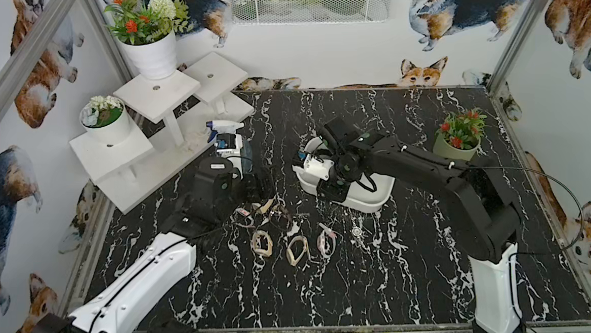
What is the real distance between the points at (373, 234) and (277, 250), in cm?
23.8
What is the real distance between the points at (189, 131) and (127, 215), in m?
0.286
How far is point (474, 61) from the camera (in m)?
1.223
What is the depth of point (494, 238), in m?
0.535
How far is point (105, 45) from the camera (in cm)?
108.4
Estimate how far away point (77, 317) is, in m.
0.436
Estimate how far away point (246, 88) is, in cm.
127.5
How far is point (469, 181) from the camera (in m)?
0.574
